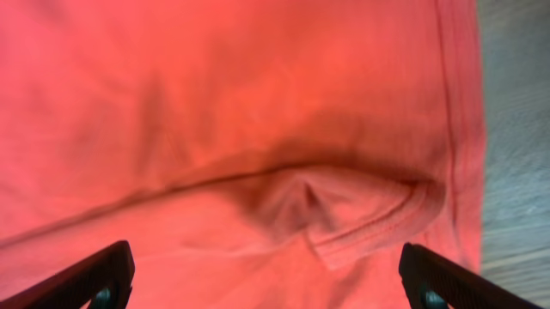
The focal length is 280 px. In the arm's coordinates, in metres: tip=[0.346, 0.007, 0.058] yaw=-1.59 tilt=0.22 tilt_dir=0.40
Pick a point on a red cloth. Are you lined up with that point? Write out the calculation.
Red cloth: at (241, 133)
Spot straight below the gripper: (283, 190)
Gap right in the image: about -0.024 m
Gap up in the image: about 0.032 m
Image right, in the arm's axes = (cos(yaw), sin(yaw)) = (cos(-1.59), sin(-1.59)) = (-0.019, -1.000)
Image up, in the arm's axes = (-sin(yaw), cos(yaw)) = (1.000, -0.019)
Move = gap right * image right + gap up * image up = -0.024 * (-0.019, -1.000) + 0.032 * (1.000, -0.019) = (0.032, 0.023) m
Target = tip + move = (0.346, 0.007) + (0.032, 0.023) = (0.378, 0.030) m
Length of the move = sqrt(0.032^2 + 0.023^2) = 0.039 m
Lined up (within 0.02 m)? 0.039 >= 0.02, so no
